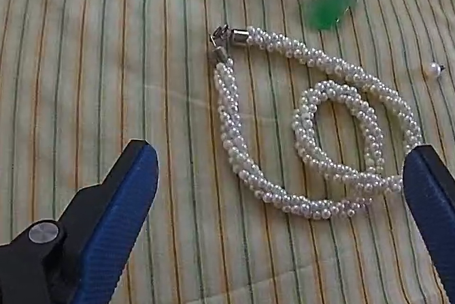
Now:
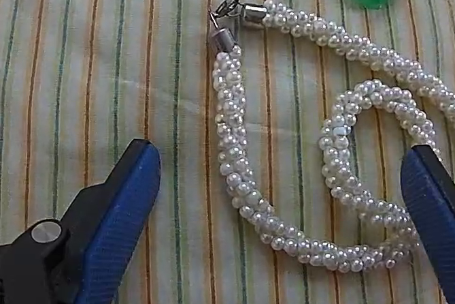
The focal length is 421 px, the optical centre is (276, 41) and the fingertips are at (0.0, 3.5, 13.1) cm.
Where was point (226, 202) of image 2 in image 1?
[228, 169]
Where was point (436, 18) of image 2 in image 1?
[374, 34]
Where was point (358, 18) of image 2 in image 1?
[315, 36]
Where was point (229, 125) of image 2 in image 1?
[228, 113]
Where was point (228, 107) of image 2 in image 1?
[227, 100]
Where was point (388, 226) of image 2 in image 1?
[346, 183]
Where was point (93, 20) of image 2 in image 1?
[123, 43]
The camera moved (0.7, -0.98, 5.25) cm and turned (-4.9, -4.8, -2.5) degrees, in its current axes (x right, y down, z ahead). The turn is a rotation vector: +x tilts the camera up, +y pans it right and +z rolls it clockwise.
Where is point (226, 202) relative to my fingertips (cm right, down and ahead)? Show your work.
In image 1: (228, 169)
Lens distortion: noticeable, but triangulation still works here
With the camera's turn undone = (228, 169) rotated by (4.9, 4.8, 2.5) degrees = (260, 129)
Parallax in y = 129 − 202 = -73 px
Pixels from centre = 129 − 41 = 88 px
Depth = (focal length × move down − pixels from centre × move ahead) / parallax = (421 × (-0.98) − 88 × 5.25) / (-73) = (-412.58 − 462) / (-73) = -874.58 / (-73) = 12.0 cm
Right of the camera ≈ -1.5 cm
Down from the camera ≈ 4.9 cm
Offset = (right, down, depth) − fingertips = (-1.5, 4.9, 12.0) − (0.0, 3.5, 13.1) = (-1.5, 1.4, -1.1) cm
Between the fingers? maybe
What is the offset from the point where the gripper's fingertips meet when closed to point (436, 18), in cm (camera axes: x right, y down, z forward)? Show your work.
In image 1: (374, 34)
Lens distortion: too large to triangulate
Estimated depth ≈ 15.2 cm
Right of the camera ≈ 6.1 cm
Down from the camera ≈ -0.9 cm
Offset = (right, down, depth) − fingertips = (6.1, -0.9, 15.2) − (0.0, 3.5, 13.1) = (6.1, -4.4, 2.1) cm
Between the fingers? no
